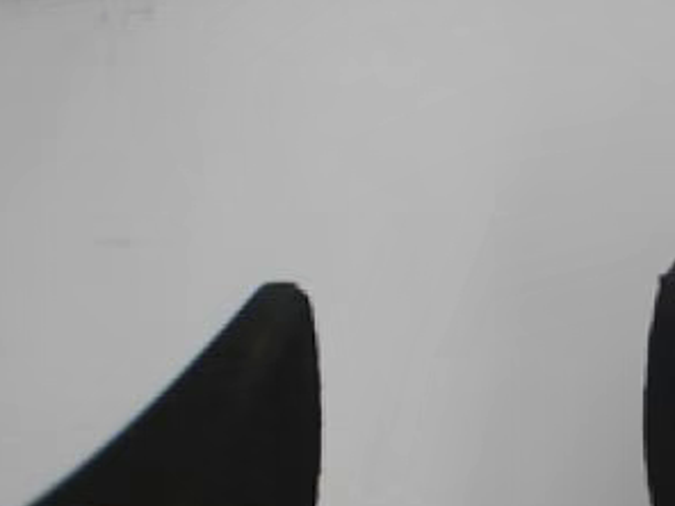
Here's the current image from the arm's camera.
What's the extra depth of the surface at 641,49 beyond the surface at 518,409, in mm? Digits only. -> 53
Of the two, the surface at 616,441 and the surface at 413,147, which one is farther back? -> surface at 413,147
I want to know how far the surface at 653,238 is from the camera. (Unit: mm) Digits only. -> 362
What is the Euclidean distance between the surface at 653,238 and the surface at 167,37, in mm? Digits only. -> 194
Tell me whether the surface at 347,347 is closer to the camera than the surface at 167,37. True or false? -> true
